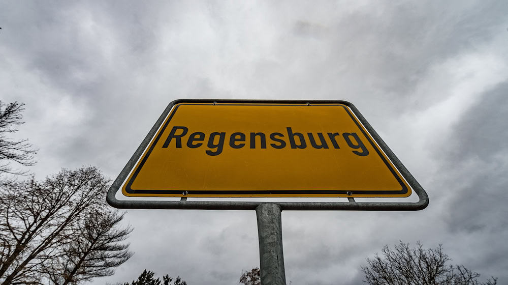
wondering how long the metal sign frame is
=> approximately 1.080 m
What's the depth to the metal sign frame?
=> approximately 0.966 m
